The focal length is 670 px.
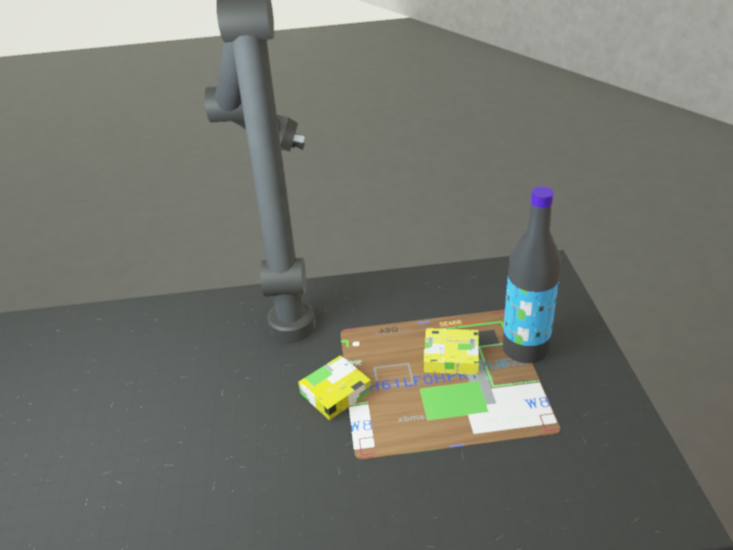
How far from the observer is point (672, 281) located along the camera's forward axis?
2512 millimetres

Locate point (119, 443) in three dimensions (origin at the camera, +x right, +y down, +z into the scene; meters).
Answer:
(-0.375, 0.256, 1.025)

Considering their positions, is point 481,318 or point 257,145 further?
point 481,318

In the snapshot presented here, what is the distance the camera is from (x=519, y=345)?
1081mm

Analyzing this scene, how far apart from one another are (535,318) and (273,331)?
444 millimetres

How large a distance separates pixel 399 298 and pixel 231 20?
57.6cm

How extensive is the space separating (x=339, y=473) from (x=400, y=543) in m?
0.138

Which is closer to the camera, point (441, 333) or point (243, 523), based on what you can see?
point (243, 523)

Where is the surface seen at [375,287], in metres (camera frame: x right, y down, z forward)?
(0.017, 0.024, 1.286)

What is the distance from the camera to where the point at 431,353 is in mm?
1096

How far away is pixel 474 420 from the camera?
1.015 metres

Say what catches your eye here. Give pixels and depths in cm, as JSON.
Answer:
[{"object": "bottle", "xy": [532, 285], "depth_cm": 100.3}, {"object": "box", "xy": [334, 387], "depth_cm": 104.9}]

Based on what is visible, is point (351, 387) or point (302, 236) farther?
point (302, 236)

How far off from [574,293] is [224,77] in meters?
0.716

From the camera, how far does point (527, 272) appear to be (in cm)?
99.2

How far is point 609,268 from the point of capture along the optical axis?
8.532 ft

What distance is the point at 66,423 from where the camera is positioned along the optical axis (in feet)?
3.489

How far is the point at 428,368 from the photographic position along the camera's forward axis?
3.582ft
